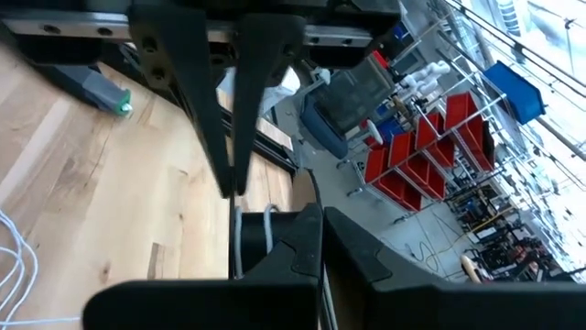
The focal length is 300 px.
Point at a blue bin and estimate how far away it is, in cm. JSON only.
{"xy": [524, 94], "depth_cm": 254.6}
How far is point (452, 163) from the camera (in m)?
3.180
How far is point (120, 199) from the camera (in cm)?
41.9
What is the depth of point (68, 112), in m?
0.433
